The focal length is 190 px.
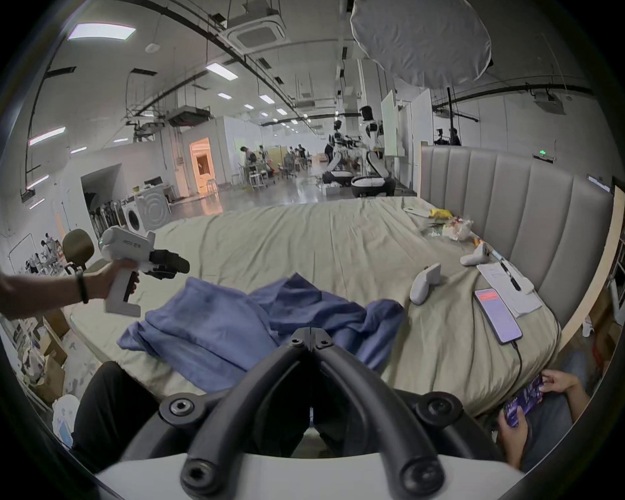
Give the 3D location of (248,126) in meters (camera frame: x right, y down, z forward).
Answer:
(-2.617, -5.108, 6.318)

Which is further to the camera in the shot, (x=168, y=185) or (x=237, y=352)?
(x=168, y=185)

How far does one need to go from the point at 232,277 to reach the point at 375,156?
2.866 m

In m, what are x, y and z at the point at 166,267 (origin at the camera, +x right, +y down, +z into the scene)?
(-0.359, 0.043, 0.367)

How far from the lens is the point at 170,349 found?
27.7 centimetres

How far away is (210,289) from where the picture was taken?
451mm

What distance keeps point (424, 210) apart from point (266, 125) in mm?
7553

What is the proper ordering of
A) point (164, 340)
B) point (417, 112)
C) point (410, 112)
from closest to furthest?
point (164, 340)
point (417, 112)
point (410, 112)

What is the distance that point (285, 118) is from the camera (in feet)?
20.717

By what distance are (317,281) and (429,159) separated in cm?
96.3

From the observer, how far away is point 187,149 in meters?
5.837

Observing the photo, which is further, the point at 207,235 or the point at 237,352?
the point at 207,235

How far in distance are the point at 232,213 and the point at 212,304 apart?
2.824 ft

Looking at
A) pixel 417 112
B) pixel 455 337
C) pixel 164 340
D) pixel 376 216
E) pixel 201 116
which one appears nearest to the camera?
pixel 455 337

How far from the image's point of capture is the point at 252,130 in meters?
6.334

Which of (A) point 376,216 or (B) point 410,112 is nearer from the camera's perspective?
(A) point 376,216

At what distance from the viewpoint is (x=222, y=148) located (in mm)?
5963

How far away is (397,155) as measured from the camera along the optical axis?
10.255 ft

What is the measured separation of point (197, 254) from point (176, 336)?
411mm

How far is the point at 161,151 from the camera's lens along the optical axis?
5.132 m

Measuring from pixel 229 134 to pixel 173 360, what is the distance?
7841 mm

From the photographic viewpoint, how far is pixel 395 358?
0.255m

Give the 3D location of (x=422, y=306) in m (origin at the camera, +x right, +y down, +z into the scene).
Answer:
(0.235, 0.120, 0.345)
